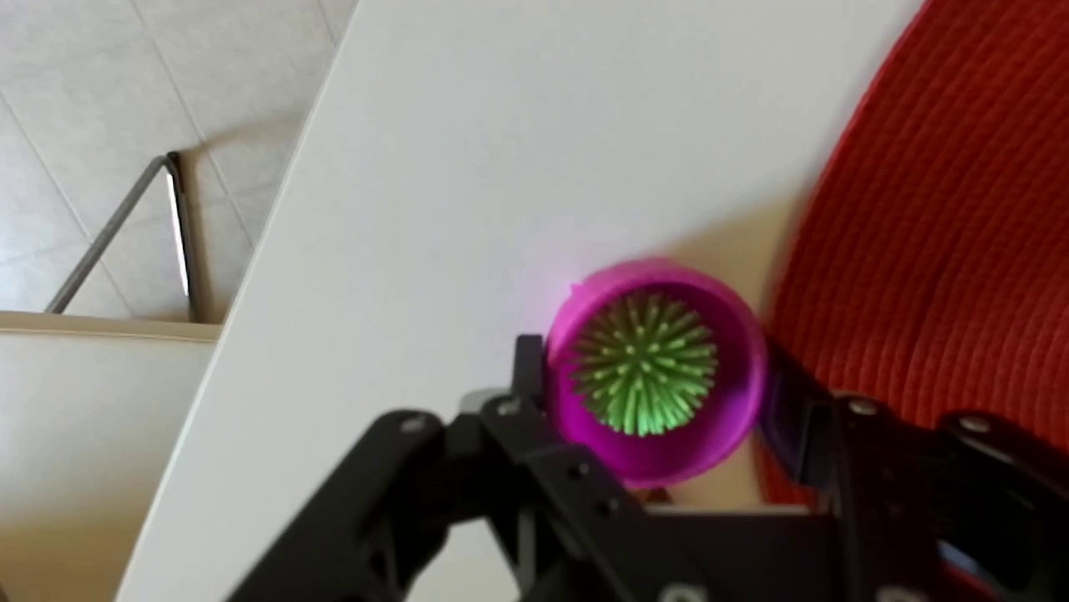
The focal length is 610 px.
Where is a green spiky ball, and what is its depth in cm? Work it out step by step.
Location: (644, 373)
Edge pixels: (605, 424), (682, 303)
Span in the image = sqrt((682 - 605)^2 + (424 - 303)^2) = 143 px
Actual span: about 3.7 cm
Depth = focal length * actual span / span in the image = 610 * 3.7 / 143 = 15.8 cm
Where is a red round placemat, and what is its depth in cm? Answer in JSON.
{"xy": [919, 316], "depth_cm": 17.8}
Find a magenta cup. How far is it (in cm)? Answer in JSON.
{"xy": [658, 461], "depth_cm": 16.1}
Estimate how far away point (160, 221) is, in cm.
94.2
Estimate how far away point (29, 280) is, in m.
0.98
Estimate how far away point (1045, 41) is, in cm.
14.6
